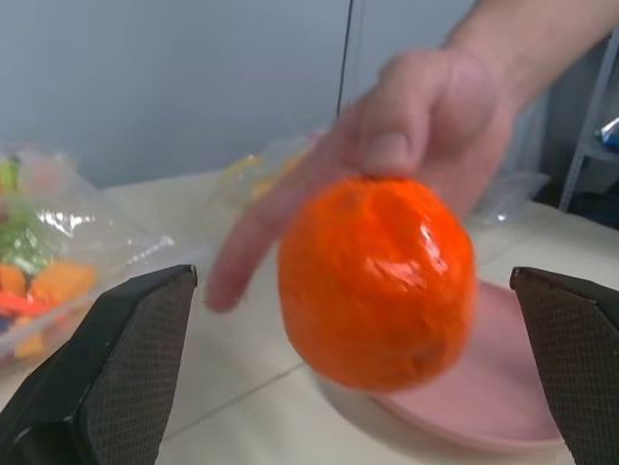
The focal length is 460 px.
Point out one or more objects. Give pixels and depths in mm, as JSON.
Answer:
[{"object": "fruit", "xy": [377, 280], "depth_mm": 100}]

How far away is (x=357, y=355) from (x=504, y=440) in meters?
0.19

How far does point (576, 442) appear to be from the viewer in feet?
0.26

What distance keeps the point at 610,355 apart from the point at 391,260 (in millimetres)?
44

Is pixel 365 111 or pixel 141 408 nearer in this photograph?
pixel 141 408

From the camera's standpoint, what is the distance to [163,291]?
0.272ft

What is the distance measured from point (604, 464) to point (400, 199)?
6.3cm

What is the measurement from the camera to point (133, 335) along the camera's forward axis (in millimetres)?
70

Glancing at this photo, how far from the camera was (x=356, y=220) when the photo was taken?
0.11 m

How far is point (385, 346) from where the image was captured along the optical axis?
99 millimetres

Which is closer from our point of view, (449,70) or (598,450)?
(598,450)

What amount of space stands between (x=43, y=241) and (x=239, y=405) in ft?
0.65

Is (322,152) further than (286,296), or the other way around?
(322,152)

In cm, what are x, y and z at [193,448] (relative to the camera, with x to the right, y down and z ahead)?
(-6.4, 11.9, 25.1)

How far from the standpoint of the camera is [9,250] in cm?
32.6

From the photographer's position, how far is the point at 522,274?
9.6 cm

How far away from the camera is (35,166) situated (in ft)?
1.41

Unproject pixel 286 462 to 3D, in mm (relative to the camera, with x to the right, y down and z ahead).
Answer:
(-13, 125, 248)
